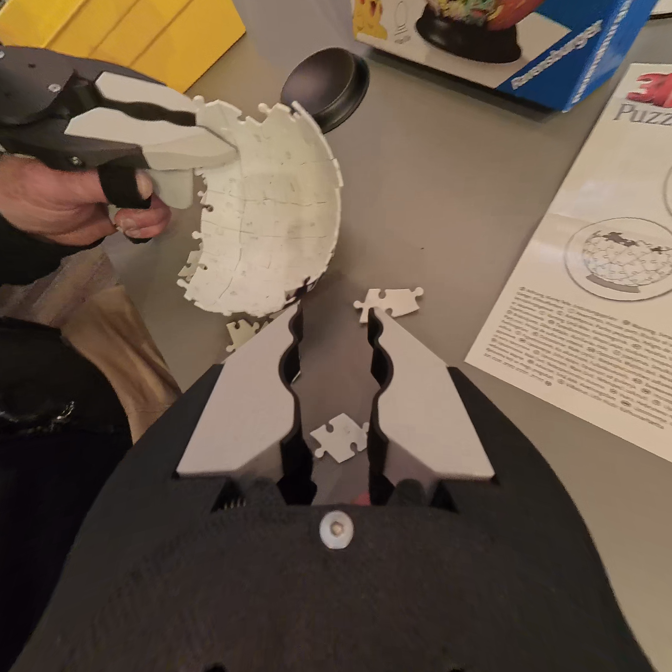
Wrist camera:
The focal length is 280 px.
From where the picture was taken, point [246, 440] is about 7cm away.
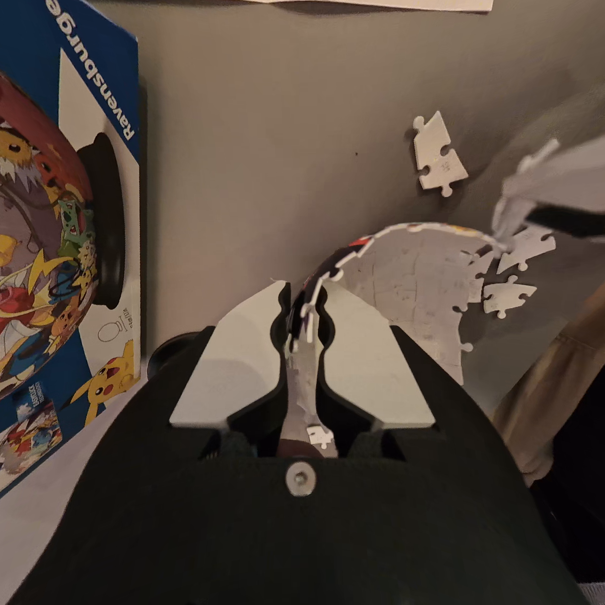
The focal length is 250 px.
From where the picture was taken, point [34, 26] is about 7cm away.
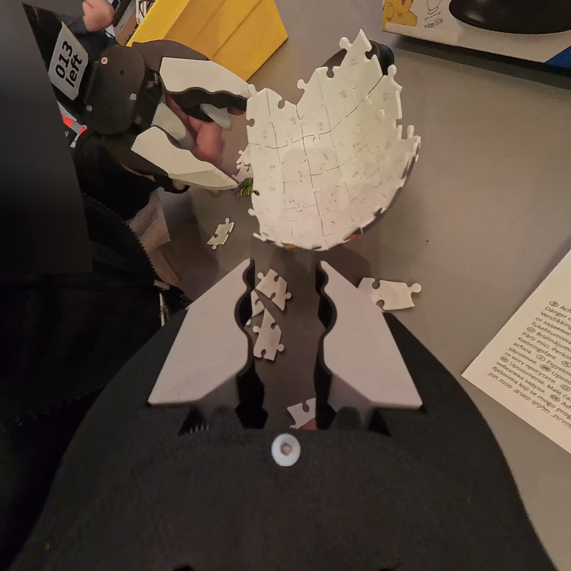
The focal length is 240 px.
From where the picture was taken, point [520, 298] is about 12cm away.
